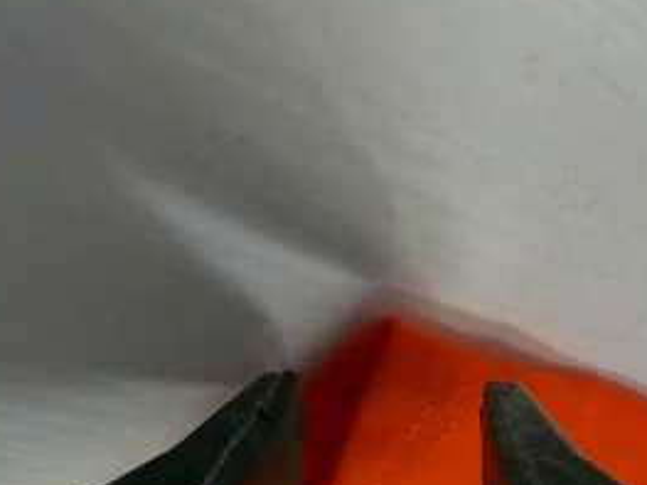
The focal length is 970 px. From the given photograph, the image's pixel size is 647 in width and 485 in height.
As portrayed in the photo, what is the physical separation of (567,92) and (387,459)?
0.251ft

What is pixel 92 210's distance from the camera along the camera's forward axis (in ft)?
0.40

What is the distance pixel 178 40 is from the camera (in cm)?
11.2

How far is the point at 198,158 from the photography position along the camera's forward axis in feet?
0.41

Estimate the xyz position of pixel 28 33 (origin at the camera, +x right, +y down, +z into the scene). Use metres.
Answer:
(-0.030, -0.022, 0.105)

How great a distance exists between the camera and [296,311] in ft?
0.48

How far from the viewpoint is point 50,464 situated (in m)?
0.15

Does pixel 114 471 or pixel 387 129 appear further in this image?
pixel 114 471

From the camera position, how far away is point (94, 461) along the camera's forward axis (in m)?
0.15

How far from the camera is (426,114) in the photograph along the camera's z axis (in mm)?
132

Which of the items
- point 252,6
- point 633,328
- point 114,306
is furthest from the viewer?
point 633,328

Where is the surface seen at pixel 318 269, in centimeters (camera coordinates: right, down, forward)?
(0.0, 0.4, 14.4)

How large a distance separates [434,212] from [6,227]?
6.0 centimetres

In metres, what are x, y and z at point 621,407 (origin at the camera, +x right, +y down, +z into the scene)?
(0.064, 0.035, 0.201)

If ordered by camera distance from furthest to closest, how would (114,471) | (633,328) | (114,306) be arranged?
(633,328) → (114,471) → (114,306)

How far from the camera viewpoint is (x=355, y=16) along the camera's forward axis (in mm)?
118

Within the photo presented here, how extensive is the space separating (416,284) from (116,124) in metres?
0.06

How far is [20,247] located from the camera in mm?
122

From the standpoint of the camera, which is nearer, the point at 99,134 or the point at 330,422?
the point at 99,134

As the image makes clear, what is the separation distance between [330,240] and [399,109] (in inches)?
0.87

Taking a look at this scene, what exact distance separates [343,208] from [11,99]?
4.8 centimetres

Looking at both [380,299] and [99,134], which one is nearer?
[99,134]

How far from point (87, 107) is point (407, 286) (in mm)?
61
